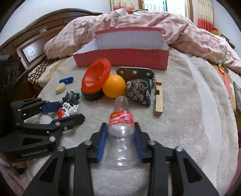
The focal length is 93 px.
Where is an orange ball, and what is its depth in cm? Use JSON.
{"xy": [114, 88], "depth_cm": 13.8}
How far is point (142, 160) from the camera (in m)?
0.06
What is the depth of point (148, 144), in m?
0.07
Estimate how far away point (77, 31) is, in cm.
37.4
